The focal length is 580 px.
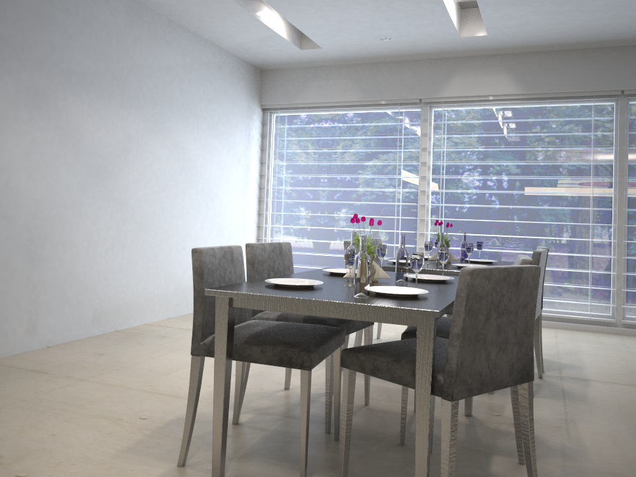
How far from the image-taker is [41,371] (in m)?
3.20

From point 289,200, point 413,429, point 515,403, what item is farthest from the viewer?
point 289,200

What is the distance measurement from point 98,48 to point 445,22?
8.70 ft

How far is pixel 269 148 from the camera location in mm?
6380

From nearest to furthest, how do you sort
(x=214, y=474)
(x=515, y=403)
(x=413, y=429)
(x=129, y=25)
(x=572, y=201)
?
(x=214, y=474)
(x=515, y=403)
(x=413, y=429)
(x=129, y=25)
(x=572, y=201)

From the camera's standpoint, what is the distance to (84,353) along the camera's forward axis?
3.63 meters

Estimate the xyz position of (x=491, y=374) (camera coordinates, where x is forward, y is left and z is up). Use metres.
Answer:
(1.78, -0.52, -0.41)

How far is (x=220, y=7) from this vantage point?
173 inches

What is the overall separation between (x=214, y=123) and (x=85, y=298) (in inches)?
84.5

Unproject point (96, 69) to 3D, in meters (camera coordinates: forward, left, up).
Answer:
(3.99, 1.55, 1.19)

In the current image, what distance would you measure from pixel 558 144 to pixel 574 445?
3.56 metres

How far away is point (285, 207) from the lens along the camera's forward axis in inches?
251

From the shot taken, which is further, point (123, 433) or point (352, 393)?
point (123, 433)

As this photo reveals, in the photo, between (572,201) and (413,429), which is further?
(572,201)

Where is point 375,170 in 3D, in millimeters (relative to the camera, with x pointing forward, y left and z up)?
(5976, -598, 701)

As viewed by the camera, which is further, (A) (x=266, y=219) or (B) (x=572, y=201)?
(A) (x=266, y=219)

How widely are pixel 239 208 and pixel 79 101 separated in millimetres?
2355

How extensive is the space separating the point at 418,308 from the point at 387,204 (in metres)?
4.29

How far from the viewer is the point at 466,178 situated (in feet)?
18.5

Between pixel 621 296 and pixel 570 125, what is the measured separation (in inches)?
62.6

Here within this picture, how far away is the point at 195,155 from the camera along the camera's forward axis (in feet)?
17.0

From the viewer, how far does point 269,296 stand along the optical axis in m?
1.86

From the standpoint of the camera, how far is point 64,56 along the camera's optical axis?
12.2 ft
